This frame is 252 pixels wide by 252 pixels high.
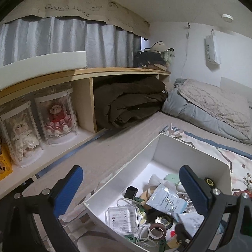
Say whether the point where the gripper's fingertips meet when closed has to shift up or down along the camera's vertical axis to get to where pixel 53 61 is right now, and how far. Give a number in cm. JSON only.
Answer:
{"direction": "up", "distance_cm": 20.9}

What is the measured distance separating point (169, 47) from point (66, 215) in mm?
1312

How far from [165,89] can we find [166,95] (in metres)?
0.073

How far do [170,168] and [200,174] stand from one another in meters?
0.112

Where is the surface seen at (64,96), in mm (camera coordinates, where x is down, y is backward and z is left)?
(-119, -423, 244)

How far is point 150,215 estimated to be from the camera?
206 millimetres

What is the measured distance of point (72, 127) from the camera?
49.7 cm

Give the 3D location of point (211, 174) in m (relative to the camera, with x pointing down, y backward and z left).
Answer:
(0.151, -0.287, -0.275)

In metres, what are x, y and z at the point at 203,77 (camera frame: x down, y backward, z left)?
(-0.499, -0.948, -0.772)

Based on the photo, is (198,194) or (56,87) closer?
(198,194)

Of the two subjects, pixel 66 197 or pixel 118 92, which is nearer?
pixel 66 197

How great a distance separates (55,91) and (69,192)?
40.9 cm

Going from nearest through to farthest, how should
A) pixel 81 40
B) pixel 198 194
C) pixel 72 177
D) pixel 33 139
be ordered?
1. pixel 198 194
2. pixel 72 177
3. pixel 33 139
4. pixel 81 40

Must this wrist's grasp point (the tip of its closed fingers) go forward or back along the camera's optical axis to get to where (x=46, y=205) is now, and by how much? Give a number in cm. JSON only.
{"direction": "back", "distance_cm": 7.8}

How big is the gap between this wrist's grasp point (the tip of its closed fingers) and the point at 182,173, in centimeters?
5.8

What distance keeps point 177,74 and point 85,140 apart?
112.5cm

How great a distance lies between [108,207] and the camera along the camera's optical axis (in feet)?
0.778

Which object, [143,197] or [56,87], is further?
[56,87]

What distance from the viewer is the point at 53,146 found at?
42.9cm

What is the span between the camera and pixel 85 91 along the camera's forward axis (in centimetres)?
45.6

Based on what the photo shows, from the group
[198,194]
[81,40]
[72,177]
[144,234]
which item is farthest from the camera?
[81,40]

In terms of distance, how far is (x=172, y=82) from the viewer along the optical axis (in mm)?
1173

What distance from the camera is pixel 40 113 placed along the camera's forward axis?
38.4cm

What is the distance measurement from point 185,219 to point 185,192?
8.8 centimetres

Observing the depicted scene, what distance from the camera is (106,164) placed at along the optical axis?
0.398 meters

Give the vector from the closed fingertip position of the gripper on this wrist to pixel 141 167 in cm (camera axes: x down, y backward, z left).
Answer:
(8.3, -21.4, -4.3)

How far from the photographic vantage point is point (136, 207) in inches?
9.35
